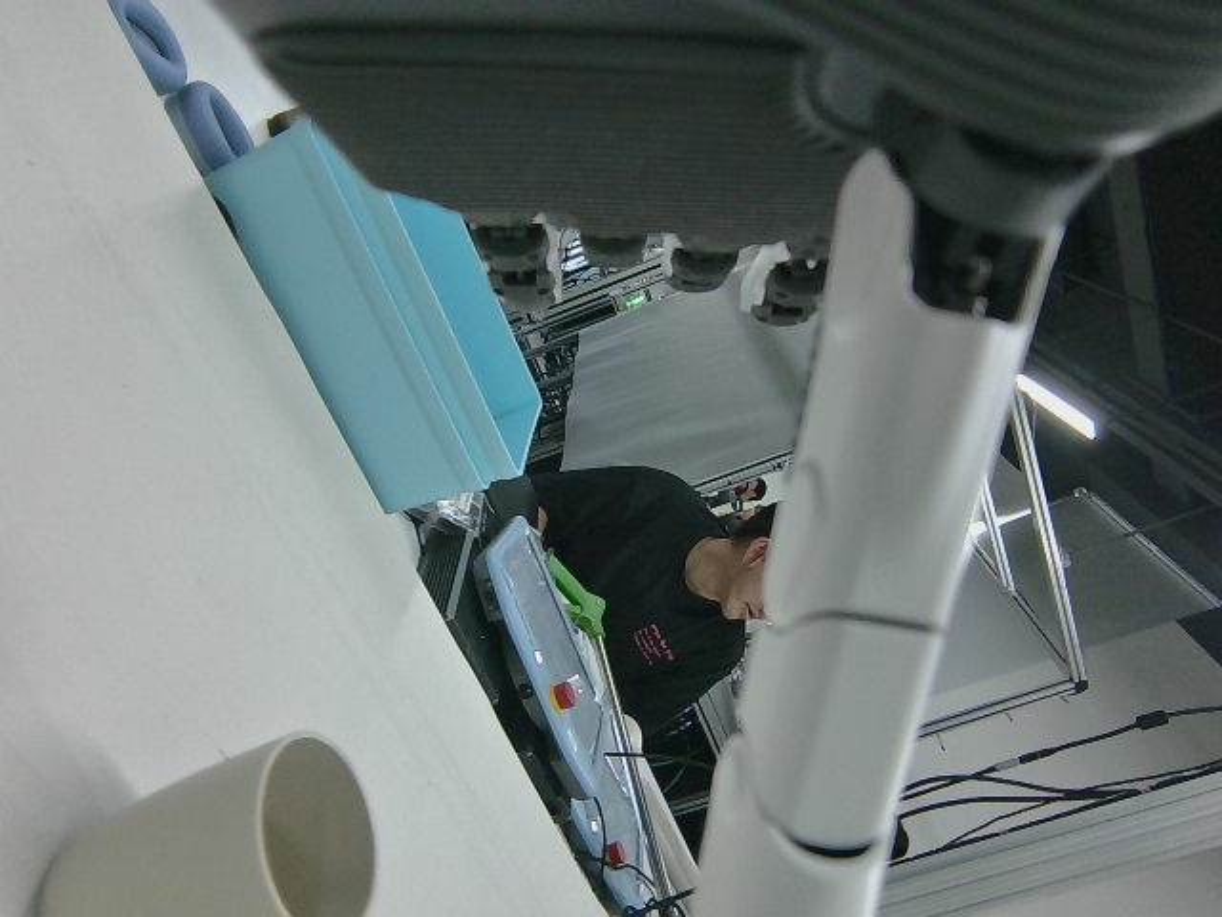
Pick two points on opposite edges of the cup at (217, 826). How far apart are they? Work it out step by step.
Real span ≈ 10.4 cm
Edge pixels: (96, 826), (373, 826)
Span in pixels = 373 - 96 = 277 px
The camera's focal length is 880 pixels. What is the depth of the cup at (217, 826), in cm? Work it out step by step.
Distance = focal length × real span / span in pixels = 880 × 10.4 / 277 = 33.0 cm
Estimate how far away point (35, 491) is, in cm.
39.5
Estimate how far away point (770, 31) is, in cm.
7.2
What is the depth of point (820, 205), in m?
0.09
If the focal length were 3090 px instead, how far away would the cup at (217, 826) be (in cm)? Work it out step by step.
Distance = focal length × real span / span in pixels = 3090 × 10.4 / 277 = 116.0 cm
